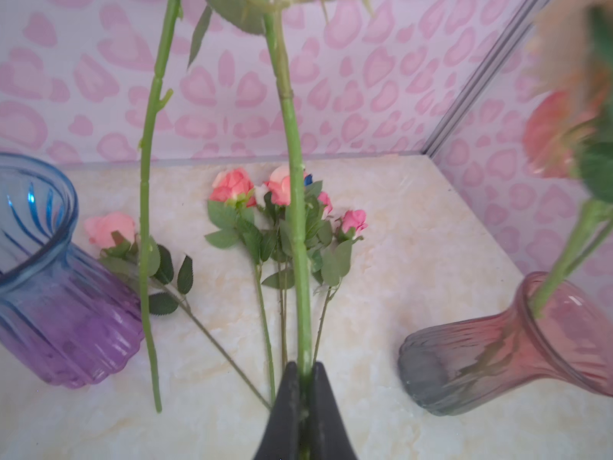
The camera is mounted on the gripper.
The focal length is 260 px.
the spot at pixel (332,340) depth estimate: 382mm
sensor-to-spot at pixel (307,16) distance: 414mm
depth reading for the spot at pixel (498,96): 627mm
